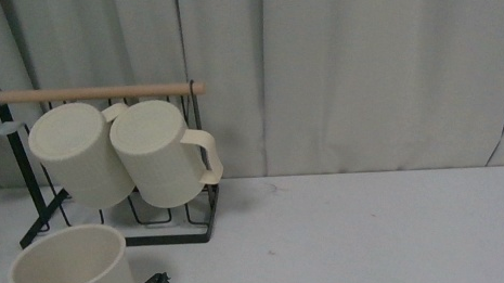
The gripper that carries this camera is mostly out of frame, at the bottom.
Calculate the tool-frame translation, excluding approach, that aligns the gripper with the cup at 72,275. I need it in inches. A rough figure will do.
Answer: Left 9in, then down 9in.
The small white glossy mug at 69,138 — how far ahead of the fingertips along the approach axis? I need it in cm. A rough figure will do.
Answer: 31cm.
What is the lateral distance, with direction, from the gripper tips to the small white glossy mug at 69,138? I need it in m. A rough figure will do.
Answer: Left 0.23m.
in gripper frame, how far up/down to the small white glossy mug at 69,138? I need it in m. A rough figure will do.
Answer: Down 0.11m.
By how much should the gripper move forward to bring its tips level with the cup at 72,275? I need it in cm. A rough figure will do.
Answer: 24cm.
